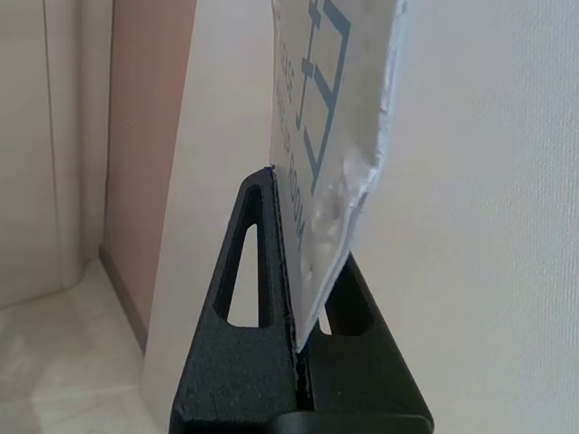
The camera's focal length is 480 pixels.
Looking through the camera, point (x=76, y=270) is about 95 cm away.
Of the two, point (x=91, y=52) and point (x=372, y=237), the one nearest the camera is point (x=372, y=237).
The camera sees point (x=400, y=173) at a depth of 27 cm.
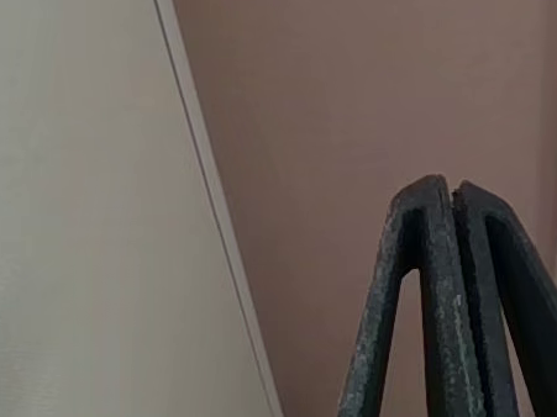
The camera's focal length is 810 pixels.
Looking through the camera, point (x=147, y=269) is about 41 cm away.
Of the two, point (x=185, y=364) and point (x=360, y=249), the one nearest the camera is point (x=185, y=364).
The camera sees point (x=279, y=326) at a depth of 75 cm.
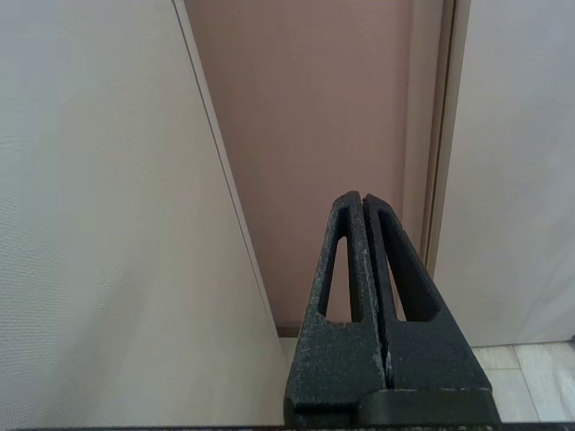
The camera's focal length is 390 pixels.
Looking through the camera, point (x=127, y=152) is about 29 cm away.
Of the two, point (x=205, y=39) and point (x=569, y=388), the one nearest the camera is point (x=205, y=39).
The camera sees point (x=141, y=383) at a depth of 29 cm.
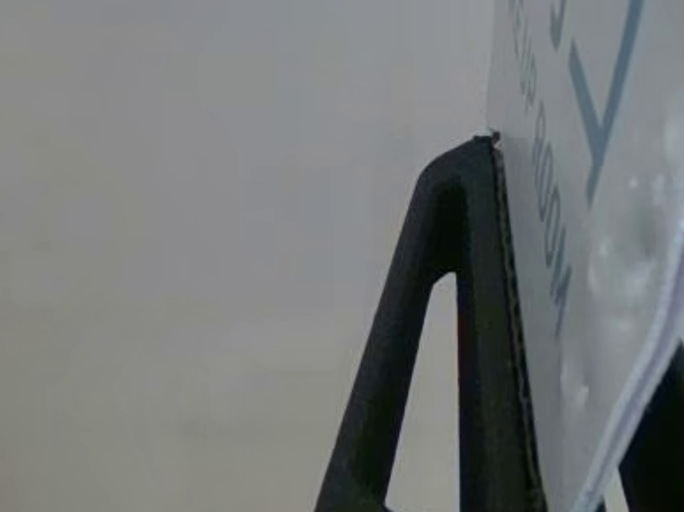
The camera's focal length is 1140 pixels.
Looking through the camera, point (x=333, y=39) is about 23 cm away.
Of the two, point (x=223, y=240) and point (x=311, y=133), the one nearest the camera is point (x=311, y=133).
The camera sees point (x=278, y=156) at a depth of 26 cm.
